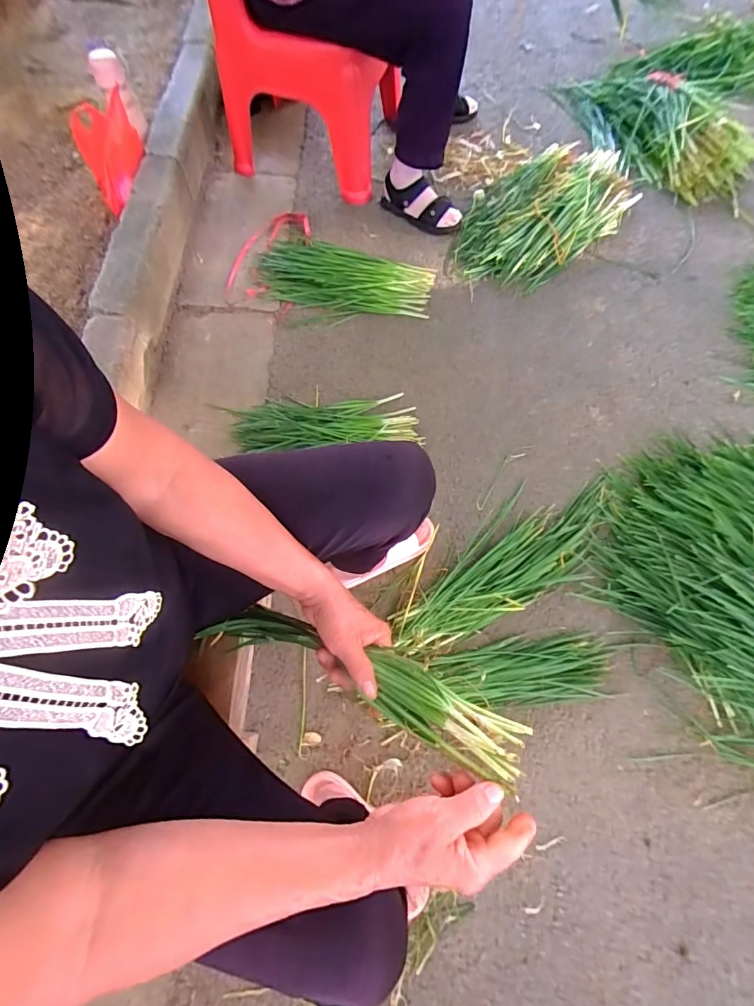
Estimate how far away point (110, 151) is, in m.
1.101
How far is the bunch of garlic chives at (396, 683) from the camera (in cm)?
45.2
